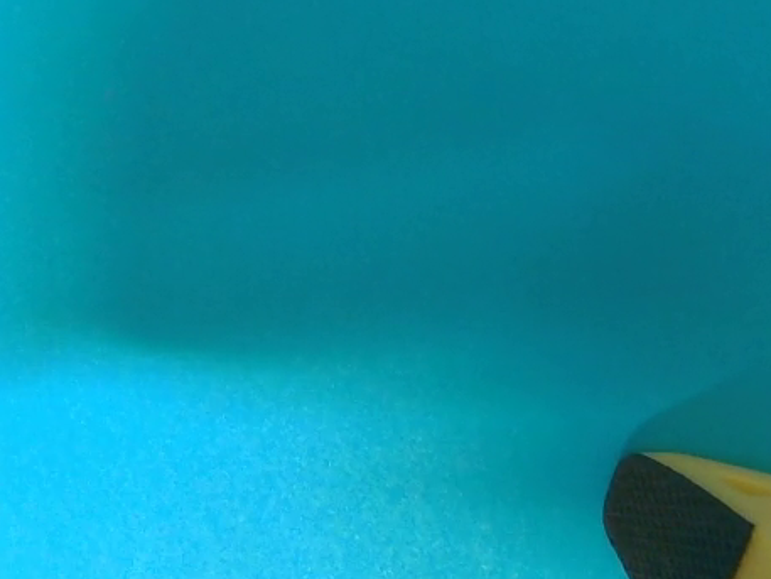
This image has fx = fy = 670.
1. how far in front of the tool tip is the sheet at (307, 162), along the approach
2.4 cm or so.
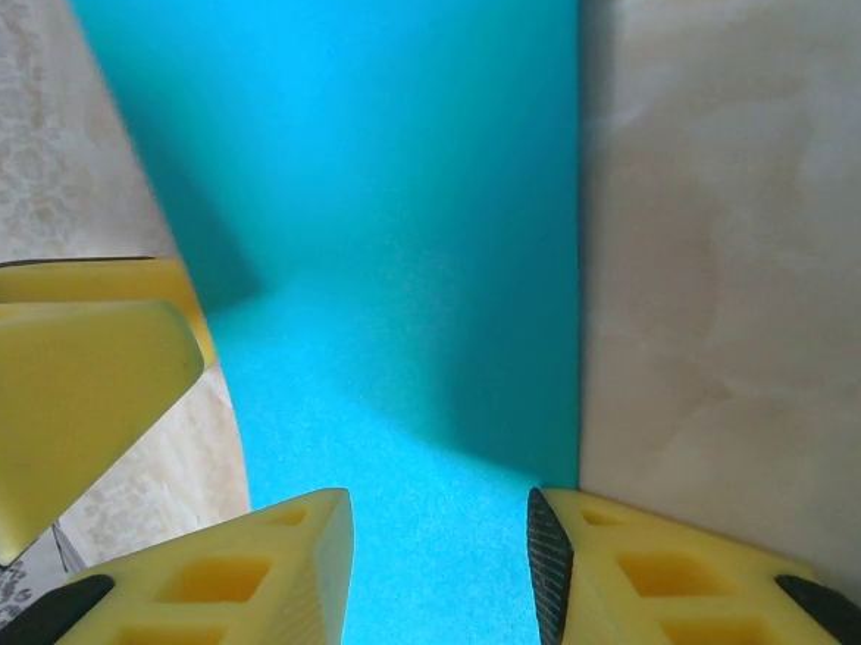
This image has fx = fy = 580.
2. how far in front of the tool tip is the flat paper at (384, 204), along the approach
2.7 cm or so.
